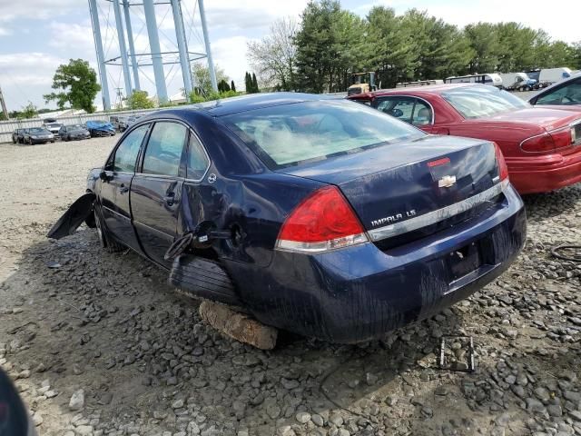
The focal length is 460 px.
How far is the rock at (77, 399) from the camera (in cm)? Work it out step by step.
Endpoints: (78, 389), (78, 410)
True size ~ 11.7 cm
Size in pixels = 410 - 389 = 21 px
Distance from the camera = focal length * true size / size in pixels = 460 * 11.7 / 21 = 256.3 cm
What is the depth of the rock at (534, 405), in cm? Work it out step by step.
Endpoints: (526, 405), (543, 405)
True size ~ 8.4 cm
Size in pixels = 543 - 526 = 17 px
Distance from the camera = focal length * true size / size in pixels = 460 * 8.4 / 17 = 227.3 cm
